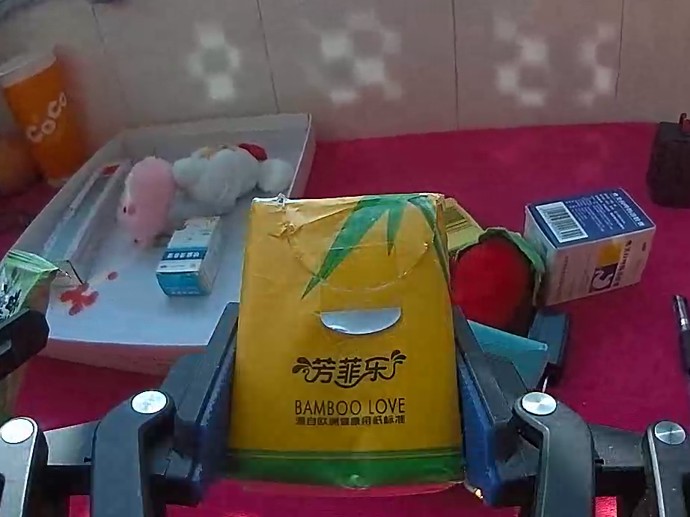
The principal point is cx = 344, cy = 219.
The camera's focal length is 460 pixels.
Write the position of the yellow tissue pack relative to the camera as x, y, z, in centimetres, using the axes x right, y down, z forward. [0.1, 2.4, 9.7]
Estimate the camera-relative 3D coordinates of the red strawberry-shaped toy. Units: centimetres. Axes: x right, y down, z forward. [9.0, 4.1, 25.9]
